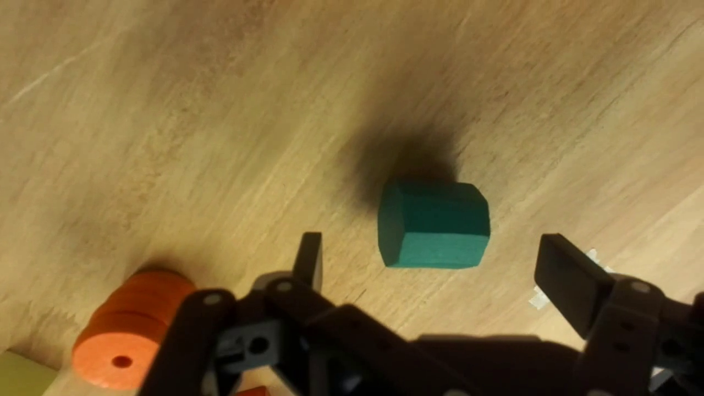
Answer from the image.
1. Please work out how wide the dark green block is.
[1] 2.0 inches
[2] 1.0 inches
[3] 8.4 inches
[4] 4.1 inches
[1] 2.0 inches
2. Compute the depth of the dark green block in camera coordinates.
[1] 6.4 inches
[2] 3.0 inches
[1] 6.4 inches
